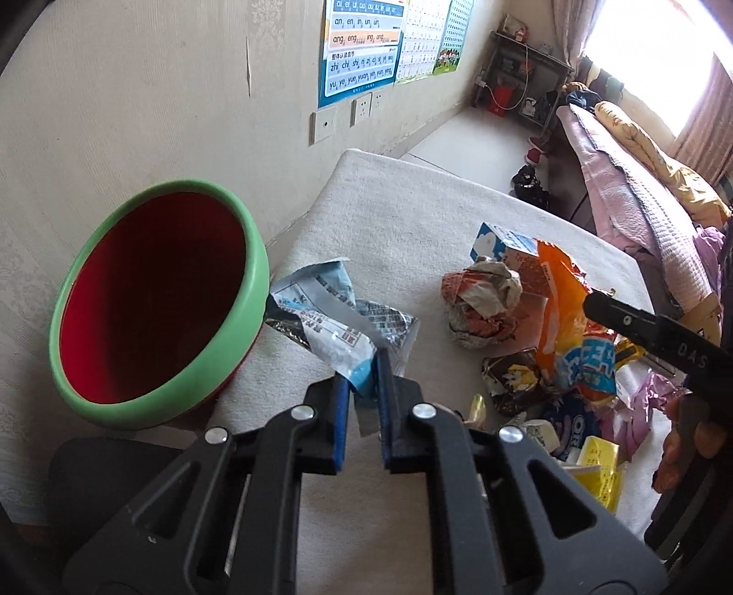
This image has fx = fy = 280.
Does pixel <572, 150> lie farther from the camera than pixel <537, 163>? No
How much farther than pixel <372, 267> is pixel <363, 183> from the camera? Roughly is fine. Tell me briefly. Approximately 6cm.
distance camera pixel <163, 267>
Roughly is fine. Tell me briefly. 29cm from the camera.
